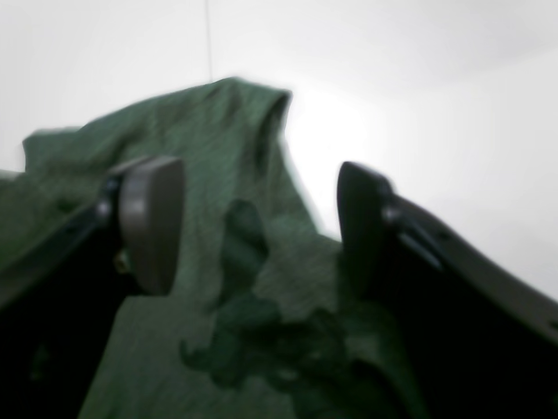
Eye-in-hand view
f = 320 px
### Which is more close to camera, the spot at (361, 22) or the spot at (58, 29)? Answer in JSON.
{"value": "spot at (361, 22)"}

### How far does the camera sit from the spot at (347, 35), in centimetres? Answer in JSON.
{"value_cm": 17}

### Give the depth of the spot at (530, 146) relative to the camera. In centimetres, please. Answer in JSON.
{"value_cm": 16}

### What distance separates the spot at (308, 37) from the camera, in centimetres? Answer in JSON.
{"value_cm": 18}

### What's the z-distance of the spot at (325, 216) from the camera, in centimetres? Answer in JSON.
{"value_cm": 16}

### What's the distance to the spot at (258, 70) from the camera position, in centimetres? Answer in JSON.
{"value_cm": 18}

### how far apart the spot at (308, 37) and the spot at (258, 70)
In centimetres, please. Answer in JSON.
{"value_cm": 3}

